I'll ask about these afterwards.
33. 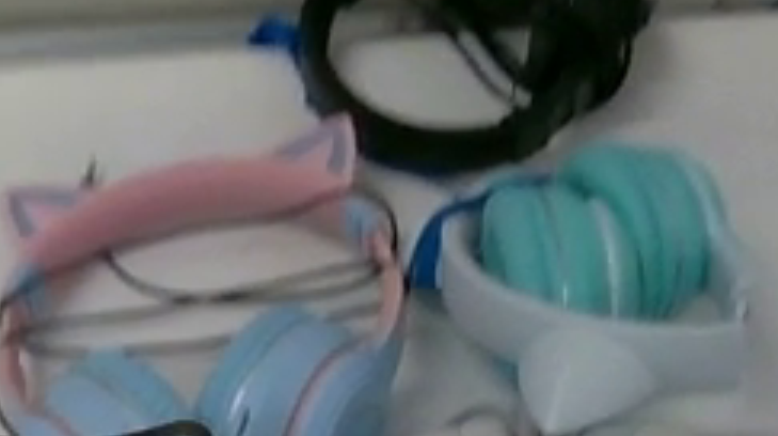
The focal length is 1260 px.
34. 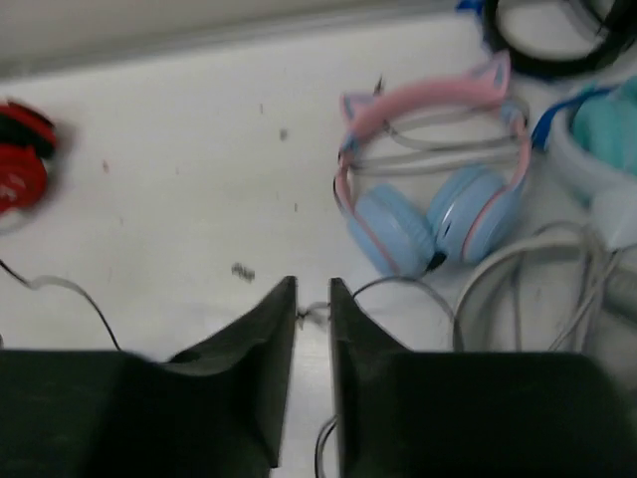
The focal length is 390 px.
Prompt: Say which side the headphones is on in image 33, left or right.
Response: right

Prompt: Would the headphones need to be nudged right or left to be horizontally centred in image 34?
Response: left

